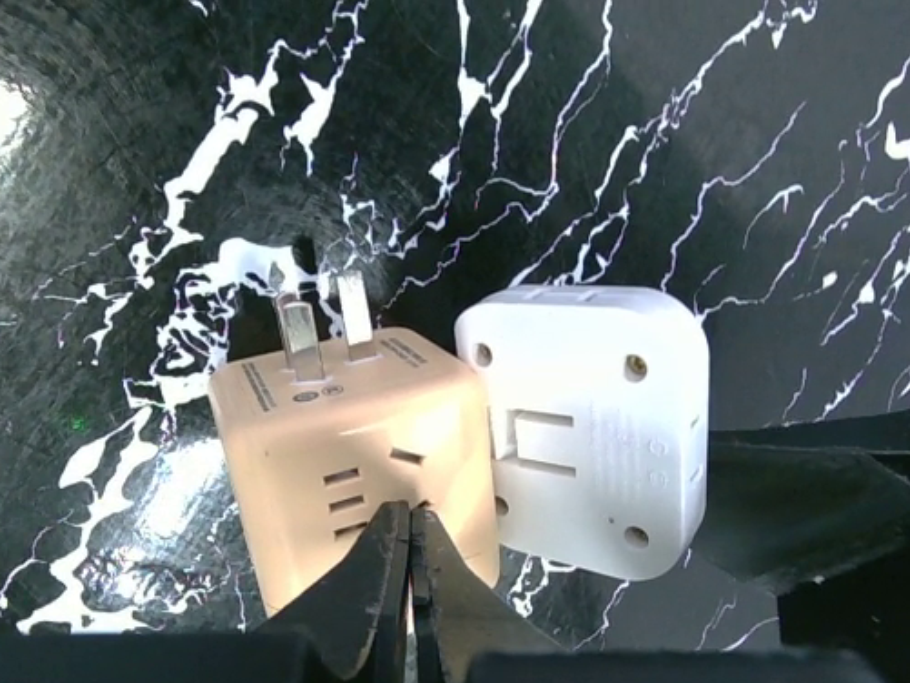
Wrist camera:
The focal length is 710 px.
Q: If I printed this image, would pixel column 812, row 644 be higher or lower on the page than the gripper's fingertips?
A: Pixel column 812, row 644 is lower in the image.
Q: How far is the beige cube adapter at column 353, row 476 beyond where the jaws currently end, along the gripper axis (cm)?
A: That'd be 0.7 cm.
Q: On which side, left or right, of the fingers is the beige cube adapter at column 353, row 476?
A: Going by the photo, left.
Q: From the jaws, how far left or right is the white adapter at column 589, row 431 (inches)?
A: Close to 1.5 in to the right.
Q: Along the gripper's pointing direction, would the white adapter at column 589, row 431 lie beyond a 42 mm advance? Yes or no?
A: no
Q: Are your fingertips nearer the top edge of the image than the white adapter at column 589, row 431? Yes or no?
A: No.
